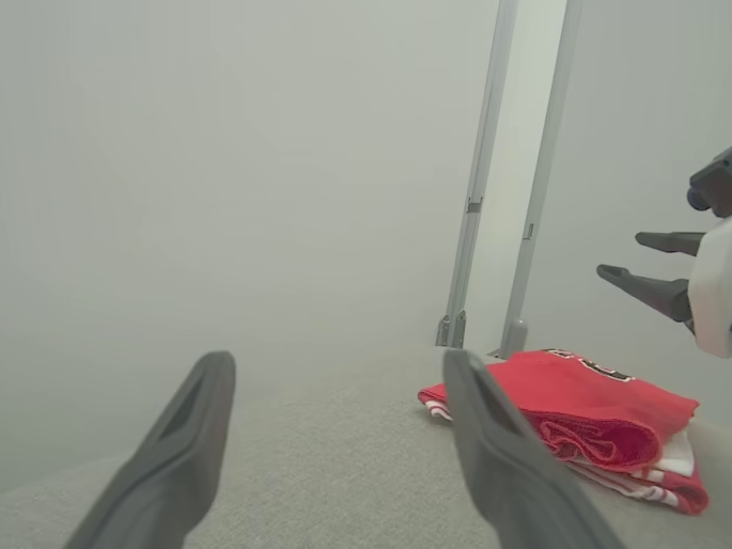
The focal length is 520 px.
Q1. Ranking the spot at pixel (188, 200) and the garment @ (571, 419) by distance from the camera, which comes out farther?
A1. The spot at pixel (188, 200), it's more distant.

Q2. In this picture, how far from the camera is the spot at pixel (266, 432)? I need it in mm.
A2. About 360 millimetres from the camera.

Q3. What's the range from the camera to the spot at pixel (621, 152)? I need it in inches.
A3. Maybe 35.5 inches.

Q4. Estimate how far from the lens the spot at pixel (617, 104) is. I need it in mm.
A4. Somewhere near 903 millimetres.

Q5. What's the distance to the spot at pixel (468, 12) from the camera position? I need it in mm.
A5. The depth is 963 millimetres.

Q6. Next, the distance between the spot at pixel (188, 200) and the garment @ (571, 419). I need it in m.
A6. The distance is about 0.479 metres.

